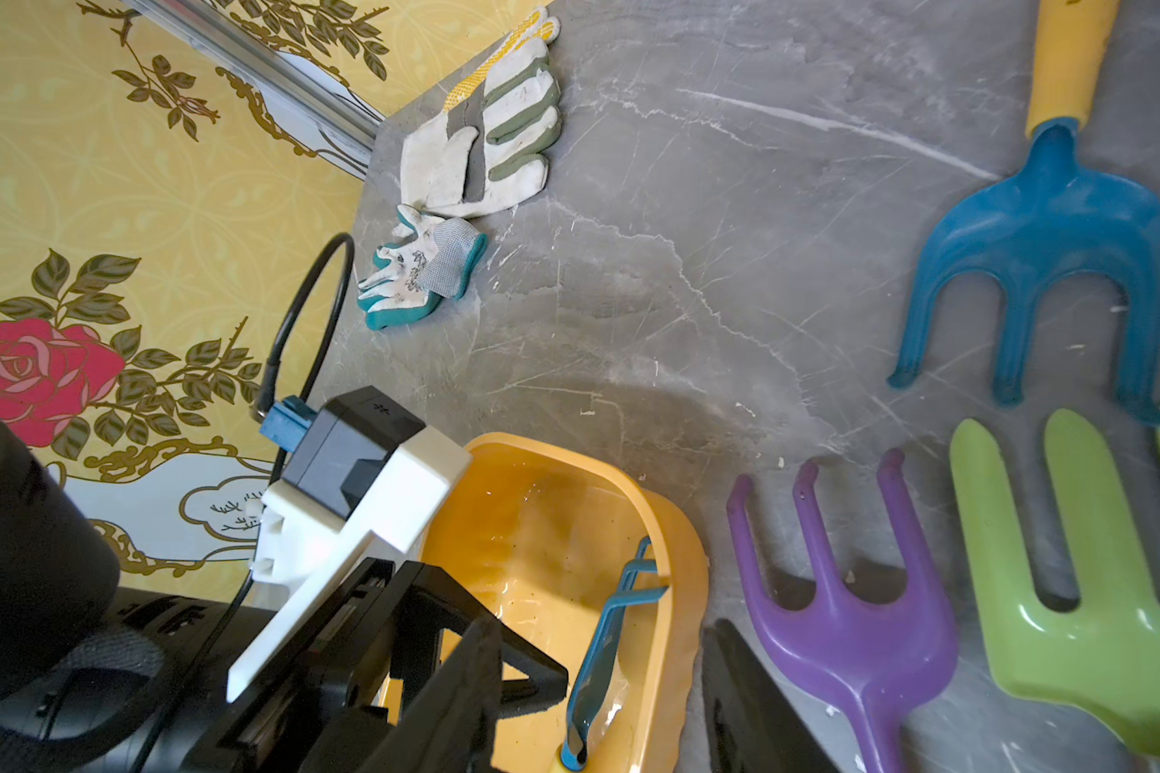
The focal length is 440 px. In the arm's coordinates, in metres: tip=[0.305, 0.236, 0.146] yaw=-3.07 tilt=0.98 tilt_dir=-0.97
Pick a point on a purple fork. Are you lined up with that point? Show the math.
Purple fork: pixel (868, 656)
Going straight down, the gripper lands at: (765, 602)
Gap right in the picture ≈ 0.035 m
Gap up in the picture ≈ -0.016 m
Picture right, in the arm's axes = (cos(yaw), sin(yaw)) = (cos(-3.07), sin(-3.07)) = (-0.997, -0.072)
Picture up, in the arm's axes = (-sin(yaw), cos(yaw)) = (0.072, -0.997)
Move = gap right × picture right + gap up × picture up = 0.035 × (-0.997, -0.072) + (-0.016) × (0.072, -0.997) = (-0.036, 0.013) m
Goal = tip + move = (0.305, 0.236) + (-0.036, 0.013) = (0.269, 0.249) m
Distance to move = √((-0.036)² + 0.013²) = 0.038 m
Lined up (within 0.02 m)? 0.038 ≥ 0.02, so no
